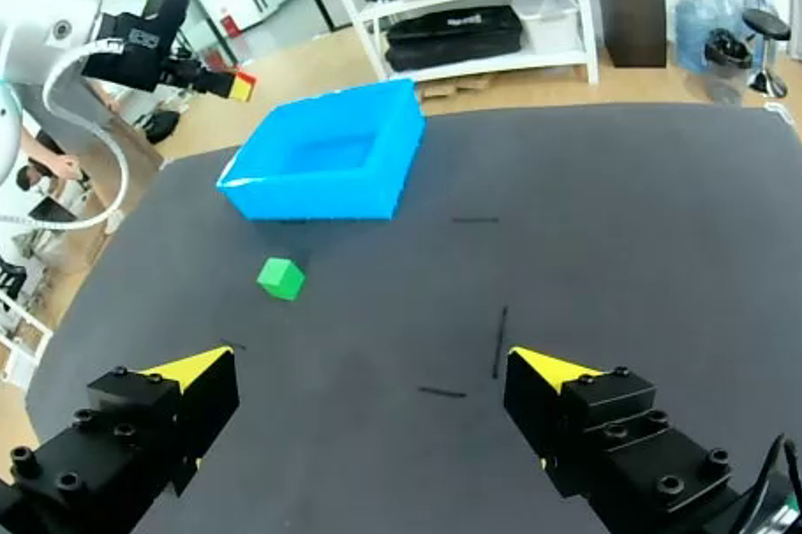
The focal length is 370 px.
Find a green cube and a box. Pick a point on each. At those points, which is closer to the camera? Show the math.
Green cube: pixel (281, 277), depth ≈ 35.2 cm
Box: pixel (326, 159), depth ≈ 50.4 cm
Depths: 35.2 < 50.4
Closer to the camera: green cube
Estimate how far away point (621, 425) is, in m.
0.061
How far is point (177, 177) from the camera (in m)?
0.704
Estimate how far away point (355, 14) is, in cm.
165.4
